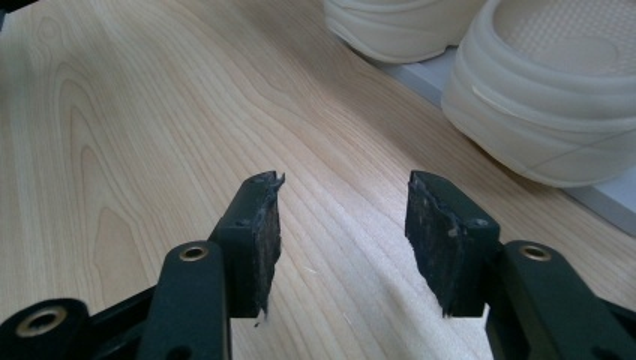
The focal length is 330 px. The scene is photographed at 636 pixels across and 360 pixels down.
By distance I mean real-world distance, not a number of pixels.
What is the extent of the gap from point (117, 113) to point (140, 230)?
0.104m

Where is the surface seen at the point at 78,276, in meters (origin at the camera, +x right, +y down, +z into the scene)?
(-0.123, 0.050, 0.167)

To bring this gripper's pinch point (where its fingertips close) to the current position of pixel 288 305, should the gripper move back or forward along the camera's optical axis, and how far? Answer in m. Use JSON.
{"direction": "forward", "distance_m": 0.031}

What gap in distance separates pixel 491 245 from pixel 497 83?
0.245 feet

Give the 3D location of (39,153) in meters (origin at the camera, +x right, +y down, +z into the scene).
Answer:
(-0.189, -0.018, 0.221)

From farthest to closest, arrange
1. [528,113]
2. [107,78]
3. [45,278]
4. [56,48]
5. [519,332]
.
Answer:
[56,48] → [107,78] → [45,278] → [528,113] → [519,332]

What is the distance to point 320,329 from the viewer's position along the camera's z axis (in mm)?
136

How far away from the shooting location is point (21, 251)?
180mm

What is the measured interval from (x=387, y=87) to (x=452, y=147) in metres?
0.058

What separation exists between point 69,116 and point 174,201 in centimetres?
13.0

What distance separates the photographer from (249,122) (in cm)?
20.6

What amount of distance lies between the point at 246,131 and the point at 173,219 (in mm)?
67

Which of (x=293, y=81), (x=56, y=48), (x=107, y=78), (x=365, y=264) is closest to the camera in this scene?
(x=365, y=264)

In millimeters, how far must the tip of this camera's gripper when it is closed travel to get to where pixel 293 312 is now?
62

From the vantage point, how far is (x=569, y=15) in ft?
0.485

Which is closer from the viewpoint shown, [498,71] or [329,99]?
[498,71]

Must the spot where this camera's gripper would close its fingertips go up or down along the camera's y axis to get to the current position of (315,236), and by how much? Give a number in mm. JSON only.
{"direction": "down", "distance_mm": 21}

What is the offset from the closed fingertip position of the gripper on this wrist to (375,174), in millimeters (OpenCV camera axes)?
(22, -9, 60)

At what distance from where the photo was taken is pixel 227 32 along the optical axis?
264 mm

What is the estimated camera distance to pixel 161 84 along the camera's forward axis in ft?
0.789

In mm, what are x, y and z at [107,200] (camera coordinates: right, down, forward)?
(-123, 12, 190)

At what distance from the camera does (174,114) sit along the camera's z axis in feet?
0.725

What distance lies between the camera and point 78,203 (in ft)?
0.632

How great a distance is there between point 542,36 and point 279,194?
0.144m

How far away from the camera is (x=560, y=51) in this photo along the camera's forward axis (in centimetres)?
14.3

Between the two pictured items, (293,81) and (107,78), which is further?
(107,78)

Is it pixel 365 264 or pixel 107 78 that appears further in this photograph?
pixel 107 78
